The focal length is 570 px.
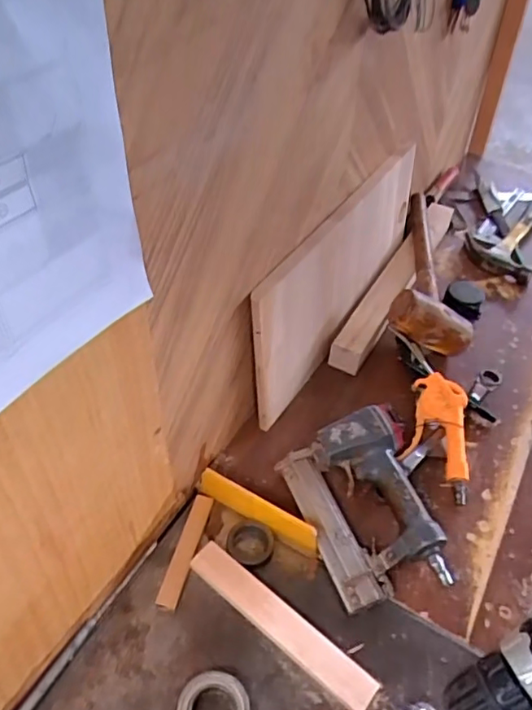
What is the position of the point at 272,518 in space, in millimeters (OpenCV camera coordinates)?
(6, 163, 570)

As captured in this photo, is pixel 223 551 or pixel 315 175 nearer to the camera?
pixel 223 551

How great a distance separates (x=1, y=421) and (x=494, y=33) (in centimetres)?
138.8

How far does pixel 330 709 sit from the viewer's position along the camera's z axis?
48.8 cm

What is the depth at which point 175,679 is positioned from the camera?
1.633 feet

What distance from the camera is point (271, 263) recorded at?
22.70 inches

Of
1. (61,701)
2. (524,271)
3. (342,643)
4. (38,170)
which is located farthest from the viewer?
(524,271)

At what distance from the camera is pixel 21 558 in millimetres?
393

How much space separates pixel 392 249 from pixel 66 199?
71.0 cm

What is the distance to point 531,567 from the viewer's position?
0.59 metres

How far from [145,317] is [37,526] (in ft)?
0.54

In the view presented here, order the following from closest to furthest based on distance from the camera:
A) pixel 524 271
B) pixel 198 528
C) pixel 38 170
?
1. pixel 38 170
2. pixel 198 528
3. pixel 524 271

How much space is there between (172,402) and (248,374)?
15.3cm

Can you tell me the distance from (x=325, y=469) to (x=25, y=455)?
0.36 metres

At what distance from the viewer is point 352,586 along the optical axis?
1.777 ft

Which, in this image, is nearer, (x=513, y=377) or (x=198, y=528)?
(x=198, y=528)

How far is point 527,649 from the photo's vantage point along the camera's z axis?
328 millimetres

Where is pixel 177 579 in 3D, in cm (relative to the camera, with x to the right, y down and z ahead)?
(-8.5, 21.7, 55.0)

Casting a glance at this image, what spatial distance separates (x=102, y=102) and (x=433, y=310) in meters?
0.55

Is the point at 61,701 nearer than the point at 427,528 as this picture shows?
Yes

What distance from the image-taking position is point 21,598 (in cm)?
41.1

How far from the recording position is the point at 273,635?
52.2cm

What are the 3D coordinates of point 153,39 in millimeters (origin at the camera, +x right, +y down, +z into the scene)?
(-62, -173, 312)
